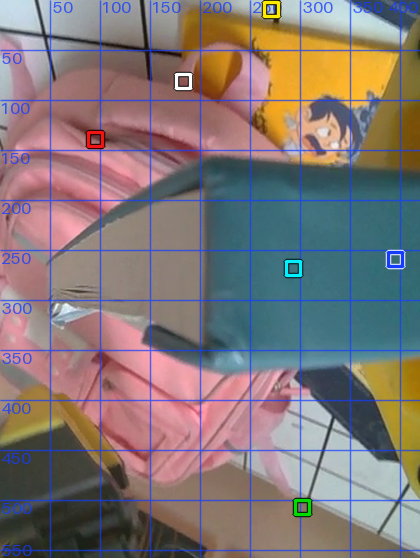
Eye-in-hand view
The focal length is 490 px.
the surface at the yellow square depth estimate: 308 millimetres
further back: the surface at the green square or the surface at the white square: the surface at the green square
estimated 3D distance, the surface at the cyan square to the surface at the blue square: 10 millimetres
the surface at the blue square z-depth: 47 millimetres
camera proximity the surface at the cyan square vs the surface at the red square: the surface at the cyan square
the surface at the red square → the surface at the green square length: 652 millimetres
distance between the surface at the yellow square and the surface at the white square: 70 millimetres
